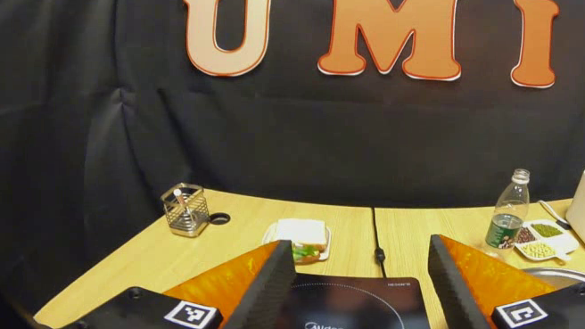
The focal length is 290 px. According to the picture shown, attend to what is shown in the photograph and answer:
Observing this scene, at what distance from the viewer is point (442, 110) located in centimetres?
61.2

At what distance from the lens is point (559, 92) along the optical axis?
47.7 centimetres

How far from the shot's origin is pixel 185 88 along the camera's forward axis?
2.679 ft

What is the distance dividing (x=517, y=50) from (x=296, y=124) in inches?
24.78

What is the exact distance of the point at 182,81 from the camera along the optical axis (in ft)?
2.651

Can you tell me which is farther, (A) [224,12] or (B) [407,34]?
(A) [224,12]

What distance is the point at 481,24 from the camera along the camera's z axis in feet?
1.619

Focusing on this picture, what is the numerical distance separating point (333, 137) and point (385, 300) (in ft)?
1.594

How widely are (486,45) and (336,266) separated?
0.664m

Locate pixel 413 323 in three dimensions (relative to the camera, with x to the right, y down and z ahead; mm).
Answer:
(147, 265, 318)

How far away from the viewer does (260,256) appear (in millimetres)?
139

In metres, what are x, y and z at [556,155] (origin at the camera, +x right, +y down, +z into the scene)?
(0.725, 0.015, 0.543)

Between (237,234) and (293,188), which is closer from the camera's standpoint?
(237,234)

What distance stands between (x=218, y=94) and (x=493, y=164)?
79.9 cm

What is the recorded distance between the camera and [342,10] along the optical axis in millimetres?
589

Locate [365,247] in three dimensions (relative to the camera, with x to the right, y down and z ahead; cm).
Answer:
(14.2, 20.2, 56.3)

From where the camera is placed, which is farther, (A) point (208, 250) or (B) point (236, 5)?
(B) point (236, 5)

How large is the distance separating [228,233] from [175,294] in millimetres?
549

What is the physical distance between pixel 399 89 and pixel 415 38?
0.489 ft

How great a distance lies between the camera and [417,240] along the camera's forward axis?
56.3 centimetres

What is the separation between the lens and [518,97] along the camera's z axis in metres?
0.529
